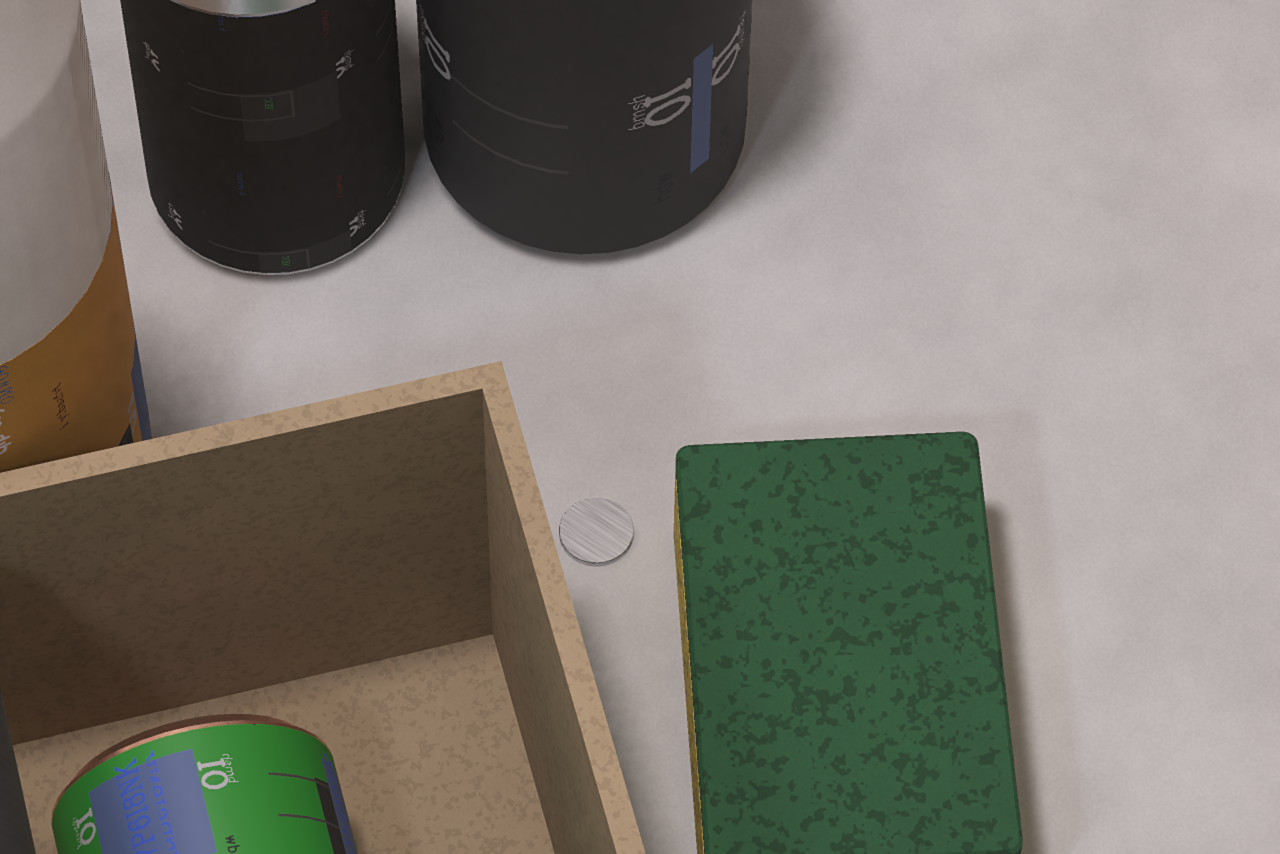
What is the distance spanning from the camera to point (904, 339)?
1.186m

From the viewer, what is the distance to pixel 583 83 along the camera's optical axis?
3.689ft

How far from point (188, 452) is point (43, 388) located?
0.116ft

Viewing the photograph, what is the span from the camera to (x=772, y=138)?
1.216 meters

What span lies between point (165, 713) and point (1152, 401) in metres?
0.258

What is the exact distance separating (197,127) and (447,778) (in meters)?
0.168

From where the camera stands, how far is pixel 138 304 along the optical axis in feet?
3.902

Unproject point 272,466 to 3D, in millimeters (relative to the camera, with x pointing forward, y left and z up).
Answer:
(1043, 81, -9)

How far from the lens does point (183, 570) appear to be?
1.073 metres

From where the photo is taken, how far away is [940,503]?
111.6cm

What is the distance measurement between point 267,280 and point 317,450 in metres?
0.158

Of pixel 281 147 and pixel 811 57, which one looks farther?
pixel 811 57

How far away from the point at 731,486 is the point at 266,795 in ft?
0.469

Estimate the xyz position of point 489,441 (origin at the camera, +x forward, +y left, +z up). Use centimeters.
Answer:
(104.8, 3.4, -0.3)

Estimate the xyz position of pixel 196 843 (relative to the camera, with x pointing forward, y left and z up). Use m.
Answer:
(1.038, 0.098, -0.092)

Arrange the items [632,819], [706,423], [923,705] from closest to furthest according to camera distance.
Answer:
[632,819] < [923,705] < [706,423]

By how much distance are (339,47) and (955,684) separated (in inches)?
8.24

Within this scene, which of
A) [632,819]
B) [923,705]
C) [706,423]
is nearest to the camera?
[632,819]

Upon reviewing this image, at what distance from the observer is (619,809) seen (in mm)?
987

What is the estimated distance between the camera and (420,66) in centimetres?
117.9

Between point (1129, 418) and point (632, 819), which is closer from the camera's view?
point (632, 819)

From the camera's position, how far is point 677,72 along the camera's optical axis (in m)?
1.133
